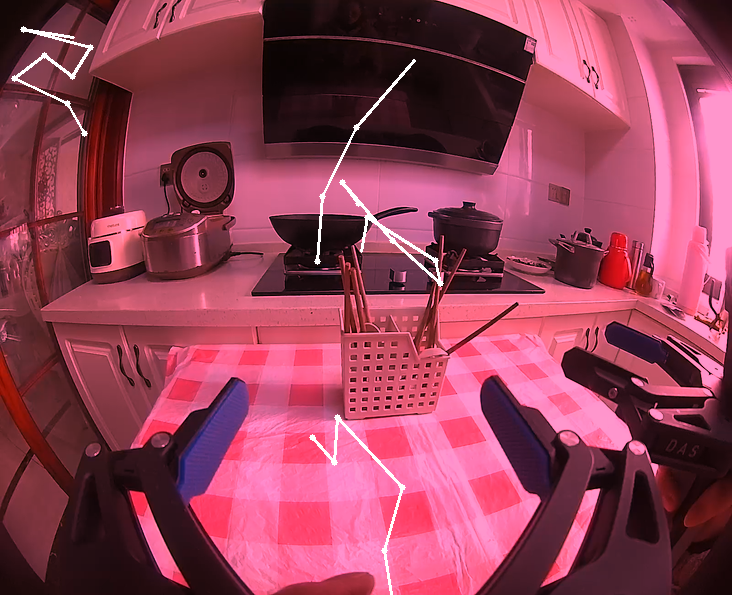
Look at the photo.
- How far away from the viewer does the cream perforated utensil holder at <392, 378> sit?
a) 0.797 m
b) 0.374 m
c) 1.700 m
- b
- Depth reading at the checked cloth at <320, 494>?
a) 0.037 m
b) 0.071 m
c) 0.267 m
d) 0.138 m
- c
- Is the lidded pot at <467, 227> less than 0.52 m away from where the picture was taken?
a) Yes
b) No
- b
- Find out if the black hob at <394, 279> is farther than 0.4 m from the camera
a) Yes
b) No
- a
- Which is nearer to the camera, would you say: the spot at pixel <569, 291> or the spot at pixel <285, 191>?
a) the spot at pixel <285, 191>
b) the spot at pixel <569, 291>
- b
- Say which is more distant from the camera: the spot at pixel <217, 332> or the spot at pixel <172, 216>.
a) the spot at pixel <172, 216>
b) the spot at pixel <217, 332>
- a
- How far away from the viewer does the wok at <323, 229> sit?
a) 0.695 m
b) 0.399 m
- a
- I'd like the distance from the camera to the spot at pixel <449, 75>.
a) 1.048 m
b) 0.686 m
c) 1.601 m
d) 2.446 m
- b
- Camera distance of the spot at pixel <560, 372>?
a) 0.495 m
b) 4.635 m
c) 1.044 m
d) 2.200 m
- a
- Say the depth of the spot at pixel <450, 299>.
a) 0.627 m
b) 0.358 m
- a
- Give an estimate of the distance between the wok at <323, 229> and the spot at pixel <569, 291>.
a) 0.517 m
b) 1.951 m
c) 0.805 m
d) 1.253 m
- c
